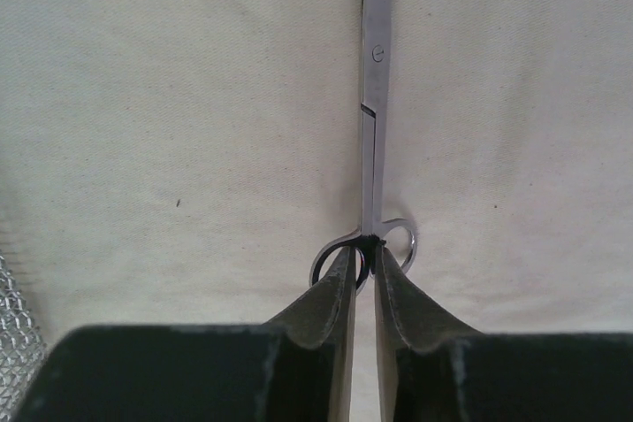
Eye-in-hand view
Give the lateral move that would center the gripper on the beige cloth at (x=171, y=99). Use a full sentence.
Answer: To line the gripper up with the beige cloth, it needs to move 65mm to the left.
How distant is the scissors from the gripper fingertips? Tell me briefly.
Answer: The scissors are located 8mm from the end effector's fingertips.
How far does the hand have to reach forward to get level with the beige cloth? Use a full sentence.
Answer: Along the tool axis, the beige cloth sits beyond the tool tip by 29mm.
